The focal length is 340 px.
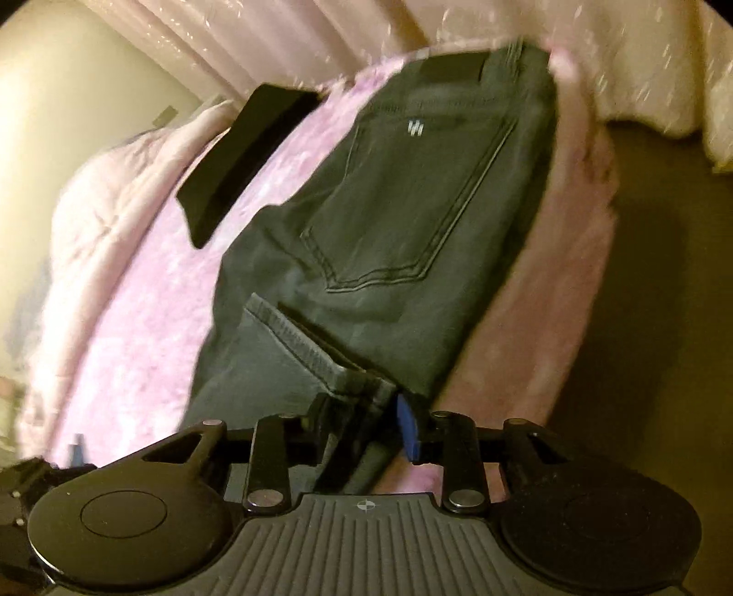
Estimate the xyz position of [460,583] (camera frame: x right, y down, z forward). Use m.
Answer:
(0.014, 0.039, 0.036)

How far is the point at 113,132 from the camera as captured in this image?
1.04m

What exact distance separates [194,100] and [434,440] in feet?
5.45

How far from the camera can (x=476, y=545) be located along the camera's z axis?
43 mm

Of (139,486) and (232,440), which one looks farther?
(232,440)

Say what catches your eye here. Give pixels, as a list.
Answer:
- jeans (412, 220)

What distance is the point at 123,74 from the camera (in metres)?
0.92

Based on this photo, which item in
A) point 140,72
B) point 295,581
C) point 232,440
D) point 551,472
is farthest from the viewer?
point 140,72

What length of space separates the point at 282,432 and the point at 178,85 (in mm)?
1653

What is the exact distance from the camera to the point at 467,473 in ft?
0.21

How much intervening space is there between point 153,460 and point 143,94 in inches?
64.81

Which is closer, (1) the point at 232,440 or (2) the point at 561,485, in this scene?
(2) the point at 561,485

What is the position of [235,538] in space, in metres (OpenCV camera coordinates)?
(-0.021, 0.037, 0.045)

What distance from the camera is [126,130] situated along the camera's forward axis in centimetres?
106.6

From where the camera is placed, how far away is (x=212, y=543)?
0.04m

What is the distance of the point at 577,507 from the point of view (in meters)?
0.05

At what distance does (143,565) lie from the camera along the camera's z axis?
0.107 ft

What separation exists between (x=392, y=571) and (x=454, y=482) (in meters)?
0.03
